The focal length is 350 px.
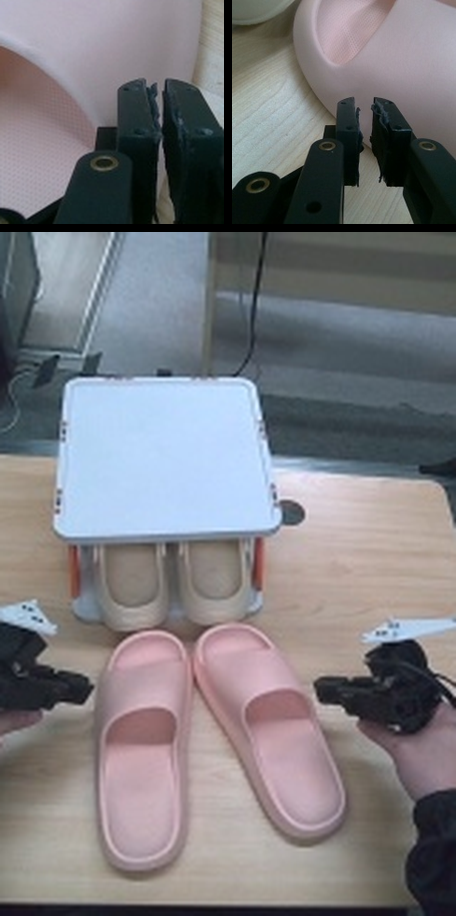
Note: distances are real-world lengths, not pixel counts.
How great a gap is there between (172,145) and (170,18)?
8.1 centimetres

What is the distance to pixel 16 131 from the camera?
0.17 metres

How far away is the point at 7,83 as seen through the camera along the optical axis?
17.3 cm

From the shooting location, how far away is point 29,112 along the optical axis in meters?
0.18

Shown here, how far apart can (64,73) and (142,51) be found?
40mm

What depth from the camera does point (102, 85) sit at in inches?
4.00

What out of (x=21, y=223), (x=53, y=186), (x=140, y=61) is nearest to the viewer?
(x=21, y=223)

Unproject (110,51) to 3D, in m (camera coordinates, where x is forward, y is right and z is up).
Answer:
(0.108, 0.000, 0.019)

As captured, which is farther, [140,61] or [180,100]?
[140,61]

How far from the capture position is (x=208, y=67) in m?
0.17

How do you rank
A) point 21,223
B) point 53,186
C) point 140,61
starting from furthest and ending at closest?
1. point 53,186
2. point 140,61
3. point 21,223

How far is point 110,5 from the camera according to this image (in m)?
0.12

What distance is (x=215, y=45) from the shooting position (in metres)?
0.17

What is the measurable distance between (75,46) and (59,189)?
0.272 feet

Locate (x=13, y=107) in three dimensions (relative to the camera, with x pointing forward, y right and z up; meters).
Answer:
(0.176, -0.049, 0.003)

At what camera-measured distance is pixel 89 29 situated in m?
0.10

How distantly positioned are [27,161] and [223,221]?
0.12m

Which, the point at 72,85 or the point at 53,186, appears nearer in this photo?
the point at 72,85

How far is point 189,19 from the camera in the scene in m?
0.16

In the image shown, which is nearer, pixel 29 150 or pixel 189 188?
pixel 189 188

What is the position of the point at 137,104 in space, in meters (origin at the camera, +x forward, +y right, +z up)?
(0.087, 0.007, 0.002)

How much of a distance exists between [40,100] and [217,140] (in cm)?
11.8

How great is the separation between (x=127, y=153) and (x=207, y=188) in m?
0.02
